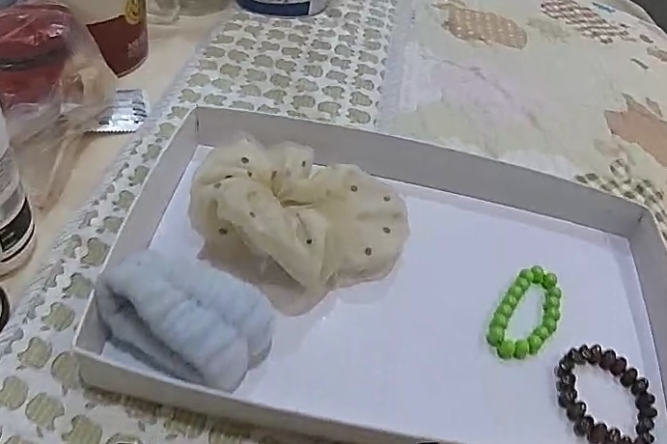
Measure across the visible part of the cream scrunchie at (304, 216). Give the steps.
Actual size ≈ 13.1 cm
Opposite edges: (195, 176), (400, 254)
Apparent size = √((400 − 195)² + (254 − 176)²) = 219 px
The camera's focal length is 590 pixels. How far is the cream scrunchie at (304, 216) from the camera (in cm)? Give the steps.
Depth = focal length × actual size ÷ apparent size = 590 × 13.1 ÷ 219 = 35.3 cm
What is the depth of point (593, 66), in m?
0.572
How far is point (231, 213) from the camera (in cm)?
31.0
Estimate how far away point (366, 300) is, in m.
0.332
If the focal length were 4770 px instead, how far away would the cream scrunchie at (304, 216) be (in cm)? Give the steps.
Depth = focal length × actual size ÷ apparent size = 4770 × 13.1 ÷ 219 = 285.3 cm
